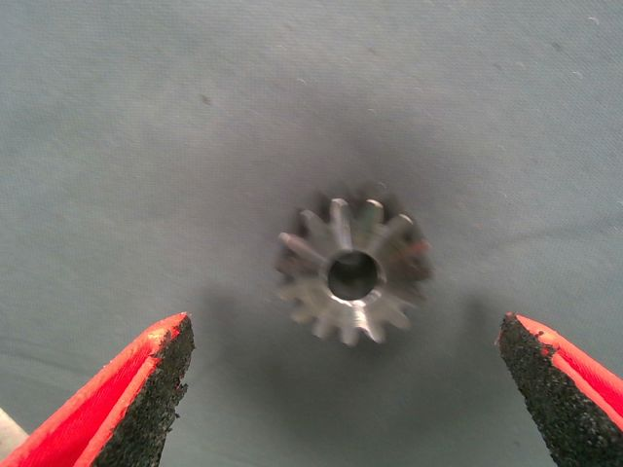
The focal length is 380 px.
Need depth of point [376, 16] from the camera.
~9.9 centimeters.
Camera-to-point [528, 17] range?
~9.8 centimeters.
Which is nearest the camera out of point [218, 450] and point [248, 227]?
Point [248, 227].
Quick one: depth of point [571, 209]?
~11.3 centimeters.
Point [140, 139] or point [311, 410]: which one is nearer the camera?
Point [140, 139].
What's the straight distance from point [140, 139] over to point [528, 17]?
~11.4 centimeters.
